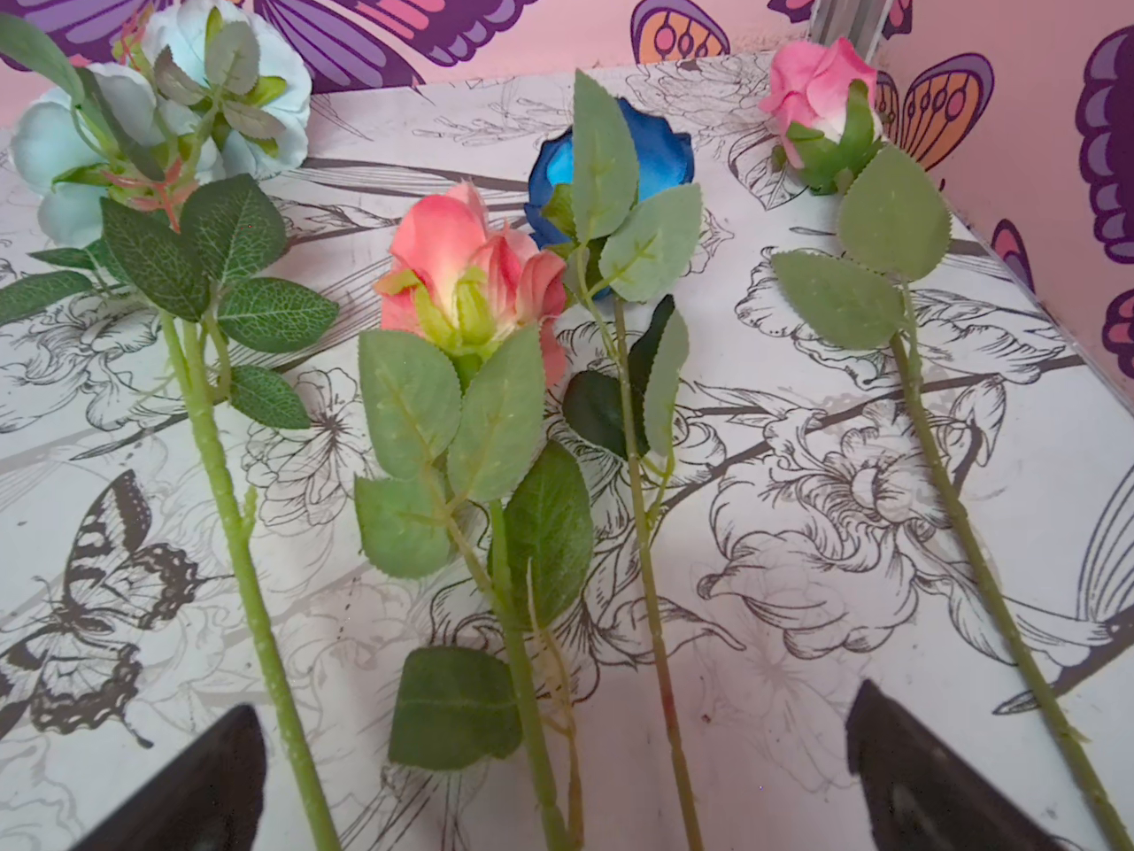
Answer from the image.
- Estimate the distance that separates the leafy green stem @ x=258, y=607 and the green leaf @ x=452, y=722. Use mm. A rough figure will do. Say it as you would aloud.
- Sixty-one millimetres
- Looking at the picture, what's the actual width of the green leaf @ x=452, y=722? Use mm. A rough figure will do. Say it as you would aloud.
- Thirty-two millimetres
- depth of the green leaf @ x=452, y=722
Use mm. A rough figure will do. Say it as you would aloud.
- One hundred forty-nine millimetres
